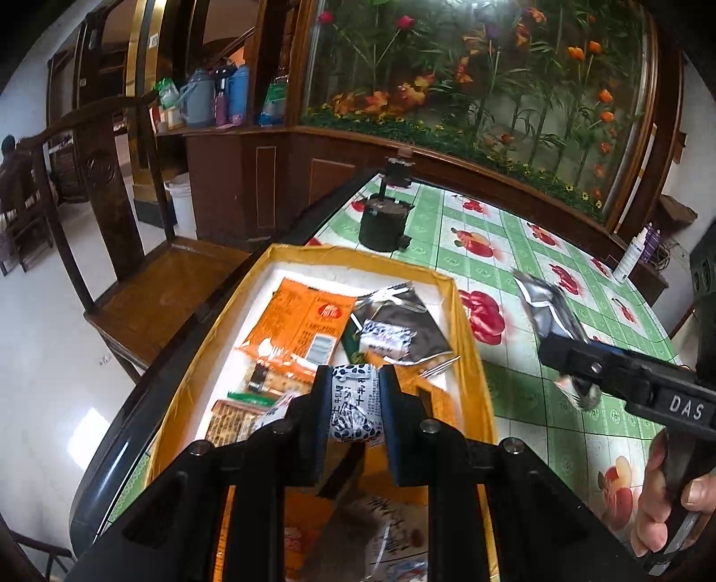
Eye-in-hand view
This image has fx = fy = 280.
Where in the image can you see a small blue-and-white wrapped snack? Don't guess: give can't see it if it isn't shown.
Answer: (355, 403)
